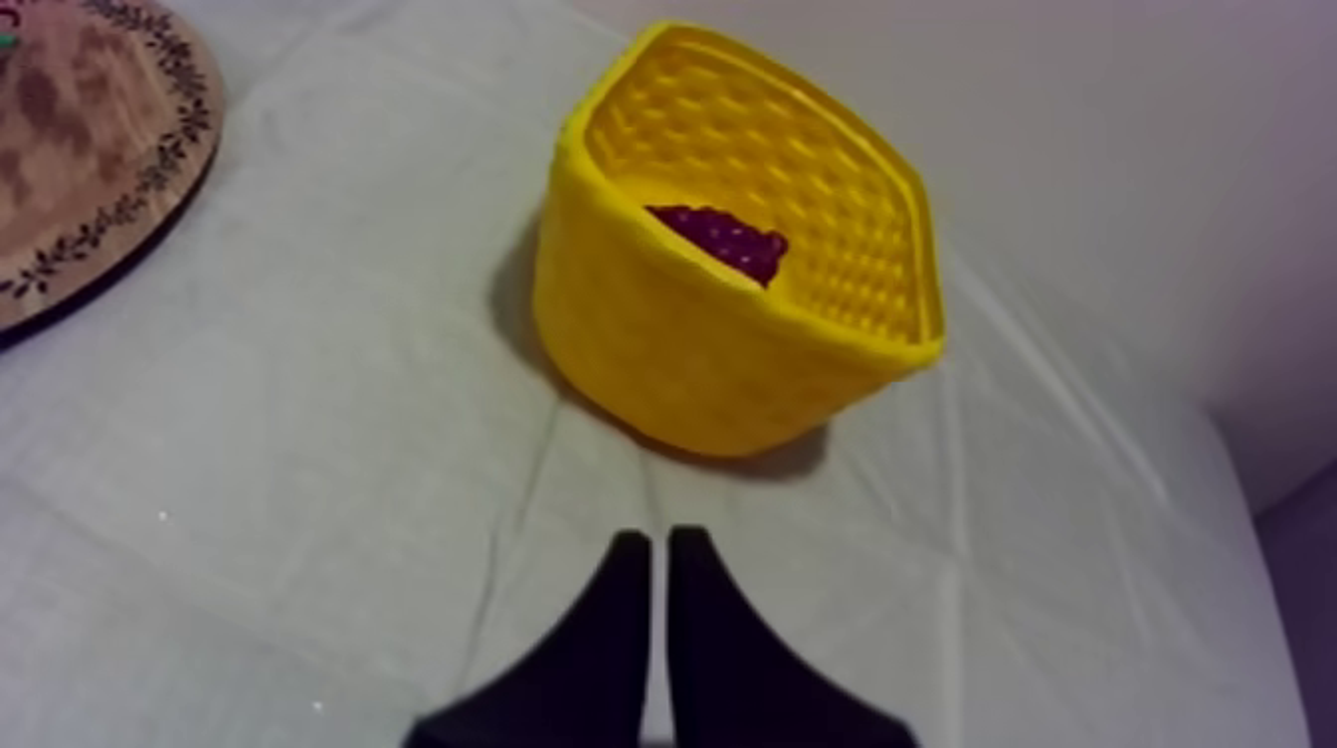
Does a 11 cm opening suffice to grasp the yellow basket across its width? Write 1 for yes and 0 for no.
0
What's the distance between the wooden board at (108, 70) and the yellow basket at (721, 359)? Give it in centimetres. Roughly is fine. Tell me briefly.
About 36 cm, straight-line.
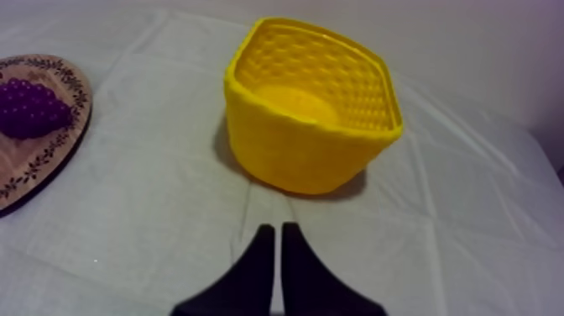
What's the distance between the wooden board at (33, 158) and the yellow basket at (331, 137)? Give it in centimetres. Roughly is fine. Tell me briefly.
About 30 cm, straight-line.
